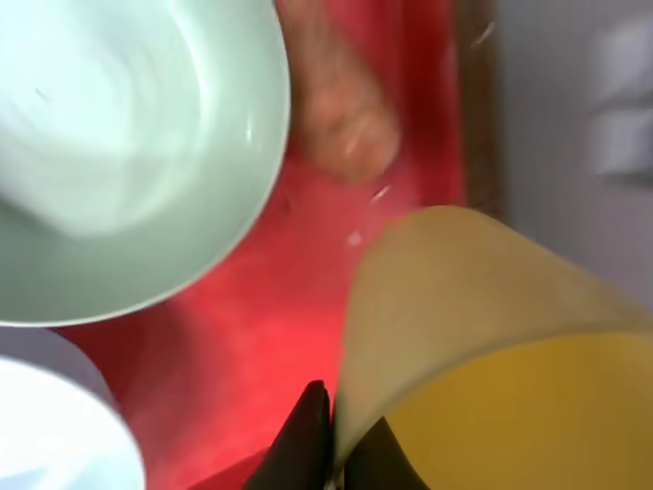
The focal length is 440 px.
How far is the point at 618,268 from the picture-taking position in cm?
19.1

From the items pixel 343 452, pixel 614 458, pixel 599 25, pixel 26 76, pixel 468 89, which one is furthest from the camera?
pixel 468 89

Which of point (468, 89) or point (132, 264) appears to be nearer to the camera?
point (132, 264)

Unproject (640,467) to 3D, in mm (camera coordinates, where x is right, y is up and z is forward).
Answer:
(70, -50, 95)

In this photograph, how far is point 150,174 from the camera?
15.4cm

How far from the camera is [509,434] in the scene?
0.115m

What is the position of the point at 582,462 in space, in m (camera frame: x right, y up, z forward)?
(0.062, -0.052, 0.103)

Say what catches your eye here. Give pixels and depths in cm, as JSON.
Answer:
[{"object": "small yellow cup", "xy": [544, 368], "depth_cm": 11.6}, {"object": "pale green bowl", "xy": [83, 151], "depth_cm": 14.5}]

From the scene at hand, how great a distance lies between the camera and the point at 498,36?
0.655 ft

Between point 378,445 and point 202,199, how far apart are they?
0.350ft

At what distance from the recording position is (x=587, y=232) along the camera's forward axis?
198 mm

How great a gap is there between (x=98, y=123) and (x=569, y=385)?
0.160m

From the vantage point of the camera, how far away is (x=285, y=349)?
209mm

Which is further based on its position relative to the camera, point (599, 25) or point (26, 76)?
point (599, 25)

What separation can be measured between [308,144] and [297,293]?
0.076 meters

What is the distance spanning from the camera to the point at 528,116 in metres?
0.202

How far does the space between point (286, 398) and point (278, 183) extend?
10.8 cm

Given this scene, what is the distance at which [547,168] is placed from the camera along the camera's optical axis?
0.204 metres
